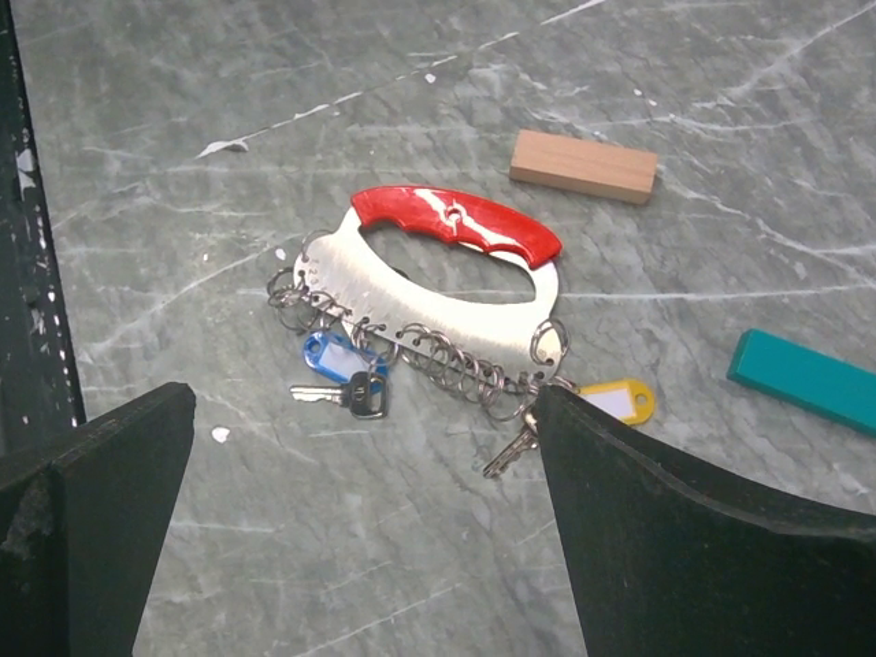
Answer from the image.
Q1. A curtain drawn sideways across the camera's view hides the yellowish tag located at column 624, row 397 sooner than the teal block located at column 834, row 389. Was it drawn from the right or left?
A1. left

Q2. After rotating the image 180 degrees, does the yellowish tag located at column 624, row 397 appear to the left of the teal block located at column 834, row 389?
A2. no

